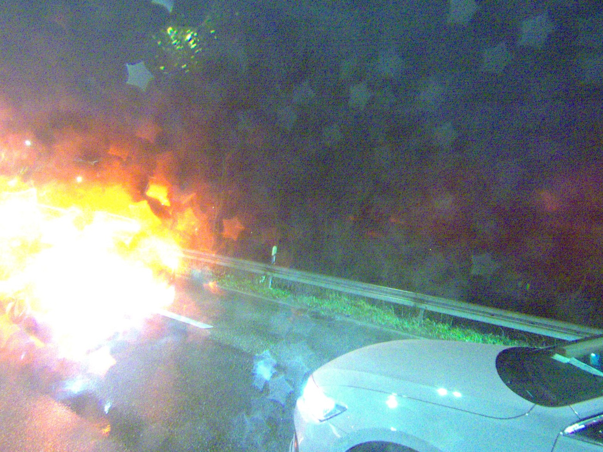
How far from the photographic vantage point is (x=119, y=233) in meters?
4.85

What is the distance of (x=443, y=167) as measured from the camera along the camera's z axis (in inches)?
491

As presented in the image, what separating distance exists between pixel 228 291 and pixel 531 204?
37.1 feet

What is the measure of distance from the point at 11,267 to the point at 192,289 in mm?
4918

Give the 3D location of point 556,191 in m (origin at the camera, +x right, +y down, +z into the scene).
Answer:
(9.04, -1.18, 13.52)

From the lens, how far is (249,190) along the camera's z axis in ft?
58.4

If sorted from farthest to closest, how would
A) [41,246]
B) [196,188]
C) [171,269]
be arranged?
[196,188] → [171,269] → [41,246]

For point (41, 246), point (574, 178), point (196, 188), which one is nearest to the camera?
point (41, 246)

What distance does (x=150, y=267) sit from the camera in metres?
4.87

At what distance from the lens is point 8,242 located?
4735 millimetres

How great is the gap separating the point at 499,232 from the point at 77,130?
119 feet

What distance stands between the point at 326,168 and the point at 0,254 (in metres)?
12.0

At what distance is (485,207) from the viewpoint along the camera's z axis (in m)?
27.9

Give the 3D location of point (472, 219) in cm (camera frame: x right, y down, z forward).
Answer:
(1076, -40, 2380)

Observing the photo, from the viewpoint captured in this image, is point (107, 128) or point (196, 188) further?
point (107, 128)

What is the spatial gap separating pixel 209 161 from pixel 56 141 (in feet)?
83.9

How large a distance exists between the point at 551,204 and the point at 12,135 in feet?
129

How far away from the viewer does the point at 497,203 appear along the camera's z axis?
24323 mm

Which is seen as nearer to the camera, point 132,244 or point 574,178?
point 132,244

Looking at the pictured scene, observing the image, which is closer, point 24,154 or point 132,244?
point 132,244

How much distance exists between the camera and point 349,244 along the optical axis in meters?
15.1

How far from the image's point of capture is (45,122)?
3299 centimetres

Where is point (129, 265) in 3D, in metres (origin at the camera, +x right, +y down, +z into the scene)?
(-2.14, 0.47, 4.55)
